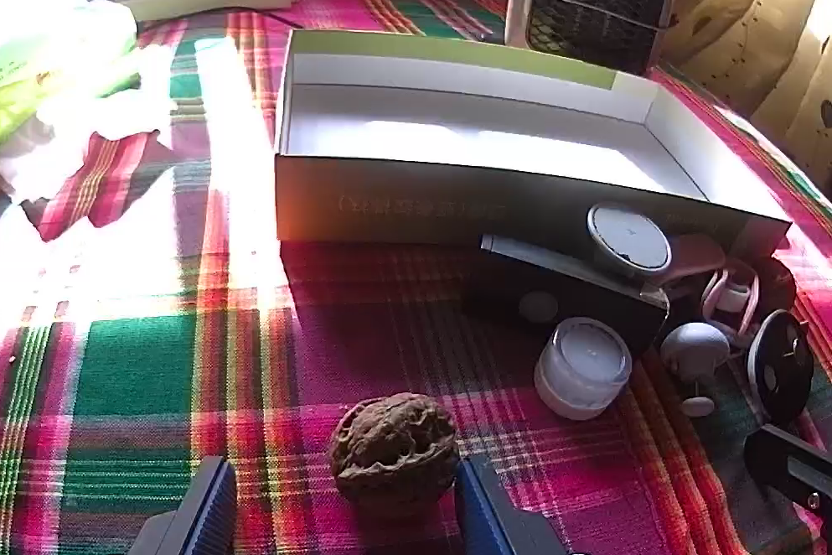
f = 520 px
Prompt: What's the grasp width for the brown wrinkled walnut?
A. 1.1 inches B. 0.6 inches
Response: A

